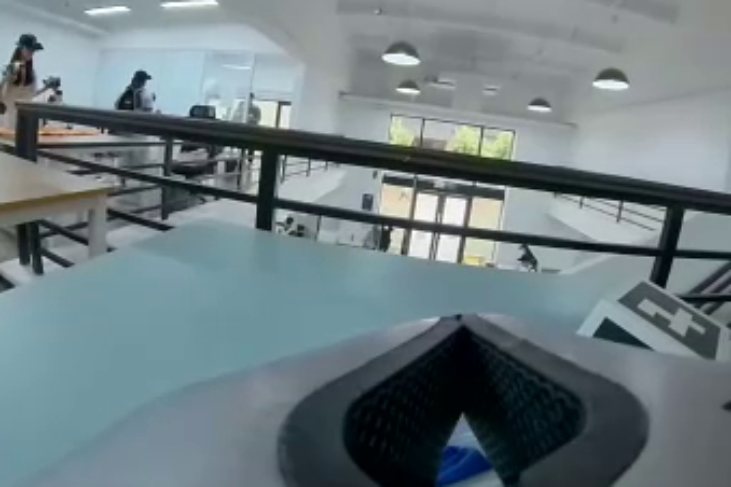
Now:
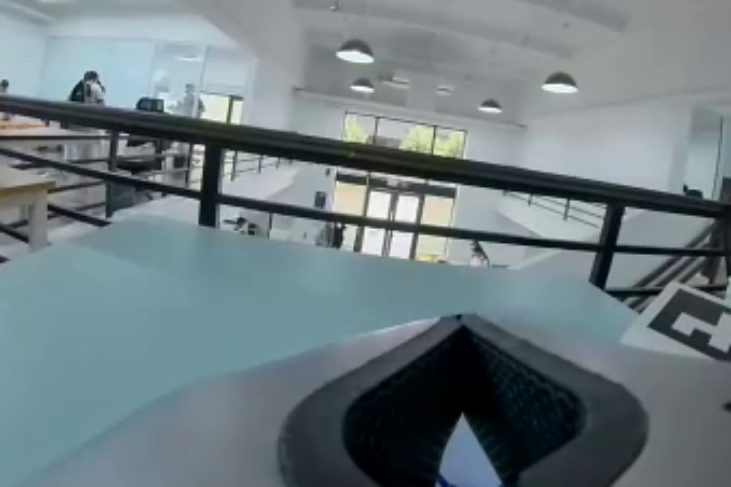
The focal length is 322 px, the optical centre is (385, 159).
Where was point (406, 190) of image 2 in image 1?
[453, 192]
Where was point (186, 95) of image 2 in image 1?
[237, 102]
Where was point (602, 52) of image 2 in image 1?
[653, 46]
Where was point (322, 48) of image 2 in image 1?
[367, 52]
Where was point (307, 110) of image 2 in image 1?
[354, 114]
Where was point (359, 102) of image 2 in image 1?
[405, 104]
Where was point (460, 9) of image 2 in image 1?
[504, 7]
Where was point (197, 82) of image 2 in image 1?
[246, 89]
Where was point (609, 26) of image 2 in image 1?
[659, 18]
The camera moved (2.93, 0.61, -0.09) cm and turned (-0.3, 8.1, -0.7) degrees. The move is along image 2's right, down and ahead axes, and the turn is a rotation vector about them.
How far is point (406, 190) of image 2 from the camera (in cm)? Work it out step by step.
Match in image 1: (453, 192)
Lens distortion: small
Corrected for the turn = (453, 192) rotated by (0.3, -8.1, 0.7) degrees = (406, 190)
Parallax in x = 406 - 406 = 0 px, too small to triangulate
Depth by eye ~ 690.3 cm
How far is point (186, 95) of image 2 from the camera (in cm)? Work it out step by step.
Match in image 1: (237, 102)
Lens distortion: too large to triangulate
Depth by eye ~ 491.9 cm
